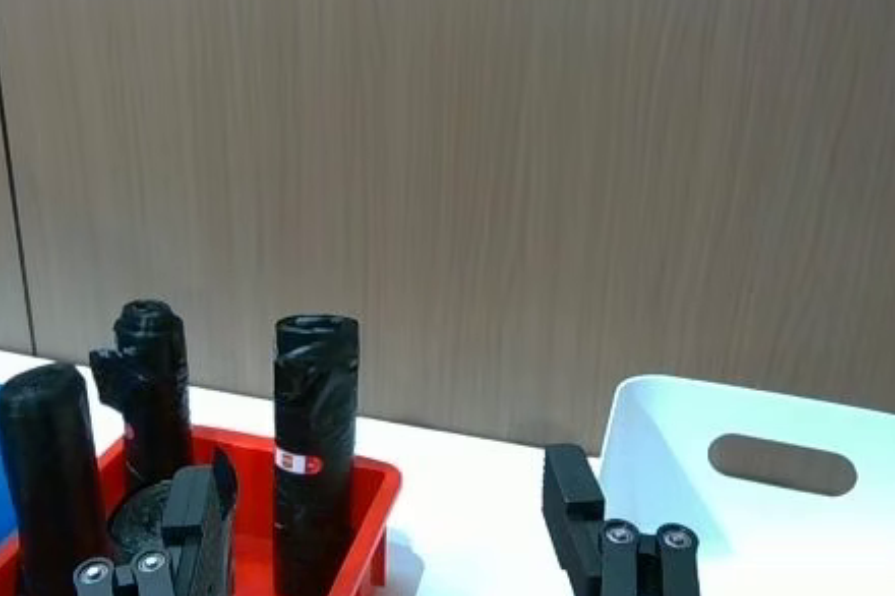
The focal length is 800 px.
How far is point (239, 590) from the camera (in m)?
0.465
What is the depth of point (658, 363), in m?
0.575
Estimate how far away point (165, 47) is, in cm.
61.6
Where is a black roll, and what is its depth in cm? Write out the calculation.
Location: (314, 344)
Edge pixels: (278, 460), (351, 461)
Size in pixels = sqrt((351 - 278)**2 + (461 - 460)**2) = 73 px
True size ~ 4.0 cm
Distance = focal length * true size / size in pixels = 800 * 4.0 / 73 = 43.8 cm
